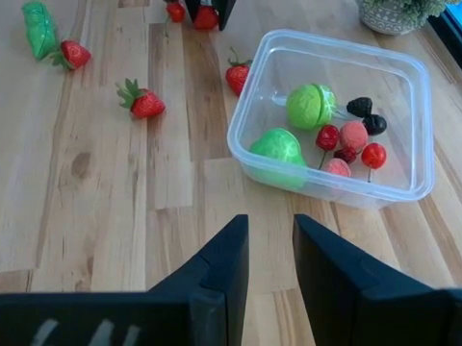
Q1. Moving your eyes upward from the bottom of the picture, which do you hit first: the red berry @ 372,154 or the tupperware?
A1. the red berry

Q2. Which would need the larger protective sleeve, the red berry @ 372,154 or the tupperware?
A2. the tupperware

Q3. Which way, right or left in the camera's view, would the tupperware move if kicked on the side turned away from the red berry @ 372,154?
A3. right

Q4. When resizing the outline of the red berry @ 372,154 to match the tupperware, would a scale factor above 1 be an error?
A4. no

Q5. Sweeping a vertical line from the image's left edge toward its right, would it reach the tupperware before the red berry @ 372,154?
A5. yes

